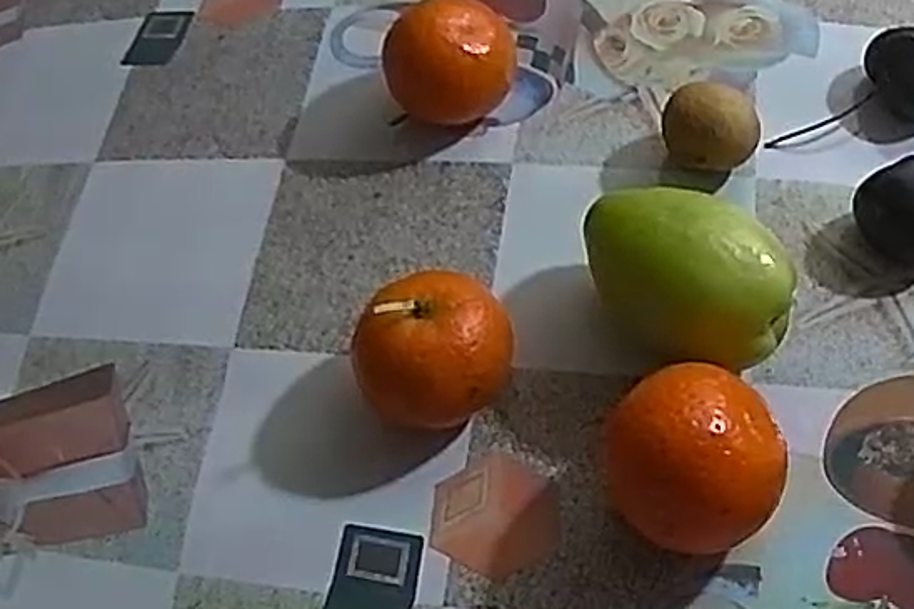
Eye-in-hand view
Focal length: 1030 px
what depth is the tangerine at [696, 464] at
It's 204 mm away.
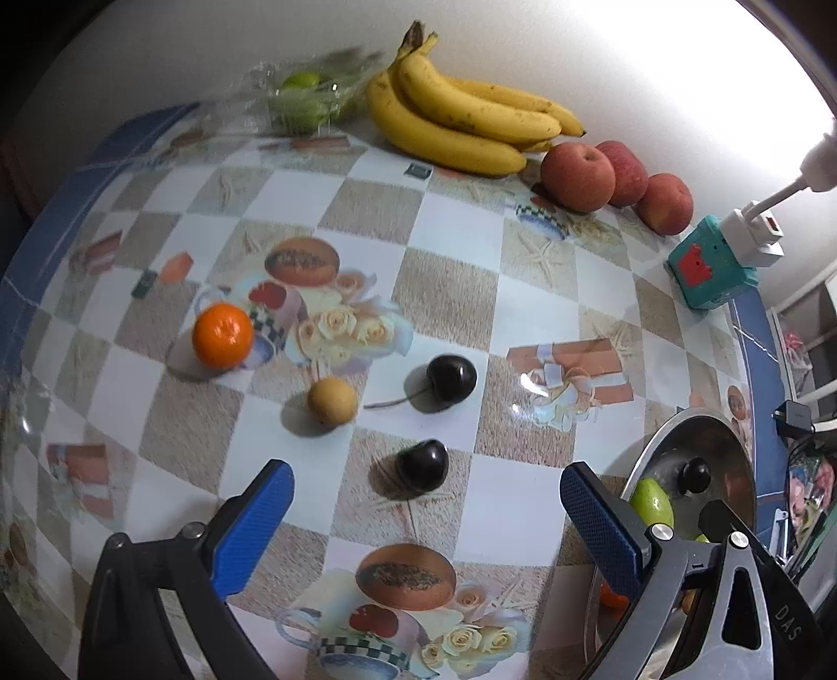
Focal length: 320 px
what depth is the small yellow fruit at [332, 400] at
It's 149 mm away.
